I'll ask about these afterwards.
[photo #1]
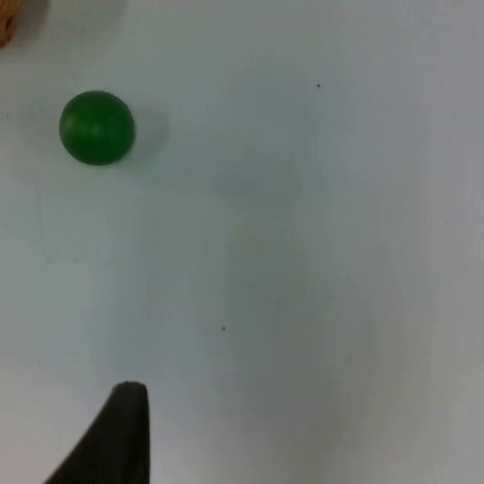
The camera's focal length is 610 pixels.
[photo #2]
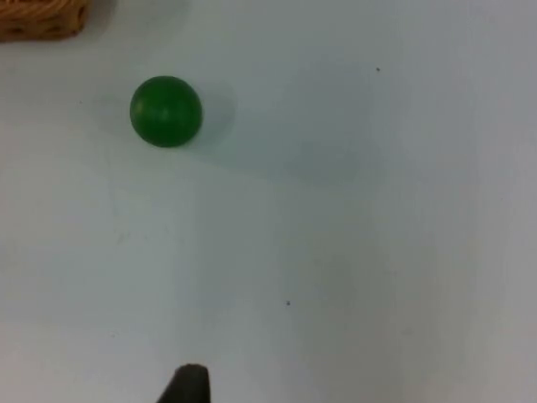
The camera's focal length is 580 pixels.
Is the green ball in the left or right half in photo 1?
Left.
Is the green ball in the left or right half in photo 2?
Left.
